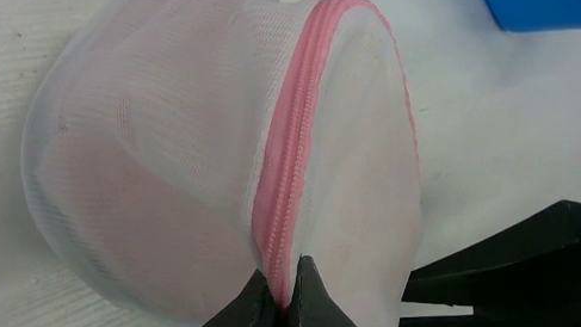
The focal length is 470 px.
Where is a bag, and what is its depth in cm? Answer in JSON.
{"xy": [220, 130], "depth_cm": 12.7}
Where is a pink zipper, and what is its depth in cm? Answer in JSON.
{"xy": [288, 146], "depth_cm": 10.8}
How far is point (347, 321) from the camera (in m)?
0.09
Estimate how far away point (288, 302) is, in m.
0.10
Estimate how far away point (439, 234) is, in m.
0.41
